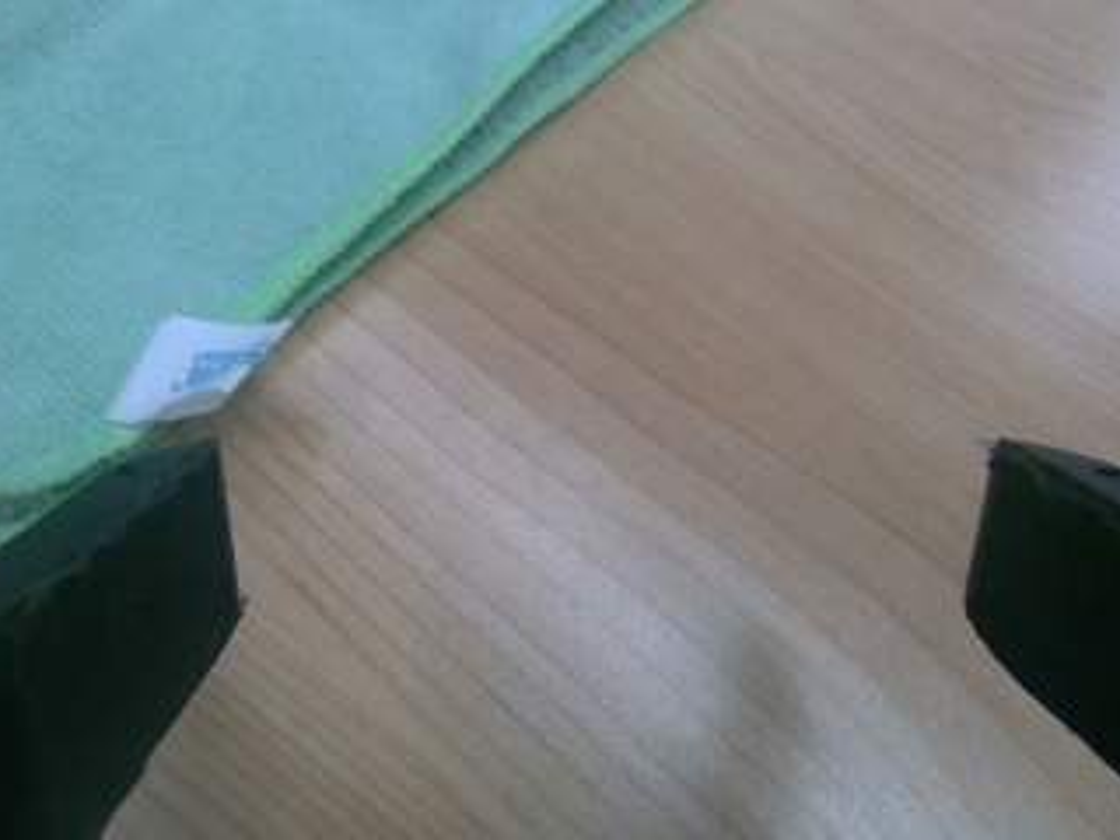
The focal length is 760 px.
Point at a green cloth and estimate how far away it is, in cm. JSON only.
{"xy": [85, 166], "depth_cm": 16.2}
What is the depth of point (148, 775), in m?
0.117
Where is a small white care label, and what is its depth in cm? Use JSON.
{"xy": [201, 358], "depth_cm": 13.6}
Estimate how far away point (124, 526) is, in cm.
6.6
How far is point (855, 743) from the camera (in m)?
0.125
